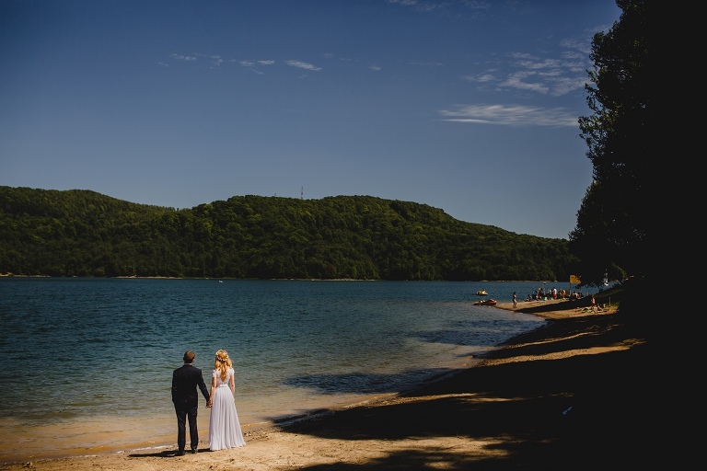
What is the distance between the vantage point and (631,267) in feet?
117

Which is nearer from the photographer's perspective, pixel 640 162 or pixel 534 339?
pixel 640 162

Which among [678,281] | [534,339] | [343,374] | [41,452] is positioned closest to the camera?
[678,281]

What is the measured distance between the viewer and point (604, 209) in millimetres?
39625

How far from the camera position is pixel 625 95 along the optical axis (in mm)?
25938

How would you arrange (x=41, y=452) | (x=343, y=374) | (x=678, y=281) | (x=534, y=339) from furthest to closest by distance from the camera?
(x=534, y=339)
(x=343, y=374)
(x=41, y=452)
(x=678, y=281)

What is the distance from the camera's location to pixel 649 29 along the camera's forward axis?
49.9ft

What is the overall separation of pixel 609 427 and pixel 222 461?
313 inches

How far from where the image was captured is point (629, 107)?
24.9m

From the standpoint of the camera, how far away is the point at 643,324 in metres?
14.5

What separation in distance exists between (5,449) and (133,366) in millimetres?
15713

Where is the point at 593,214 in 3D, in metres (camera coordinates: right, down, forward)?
(23.85, -2.06, 55.47)

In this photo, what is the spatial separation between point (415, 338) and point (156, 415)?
26.8m

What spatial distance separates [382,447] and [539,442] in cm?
326

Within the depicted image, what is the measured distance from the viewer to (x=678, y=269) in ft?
36.5

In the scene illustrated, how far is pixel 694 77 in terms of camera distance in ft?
38.0

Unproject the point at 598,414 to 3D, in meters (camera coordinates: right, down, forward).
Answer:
(5.20, 3.80, 11.82)

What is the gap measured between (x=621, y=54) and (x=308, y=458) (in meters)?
25.3

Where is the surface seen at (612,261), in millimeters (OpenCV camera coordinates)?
(26141, 2647, 56250)

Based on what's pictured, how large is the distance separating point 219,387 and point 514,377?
1209 cm

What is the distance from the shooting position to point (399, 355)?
32.8 metres

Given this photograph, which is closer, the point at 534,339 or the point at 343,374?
the point at 343,374
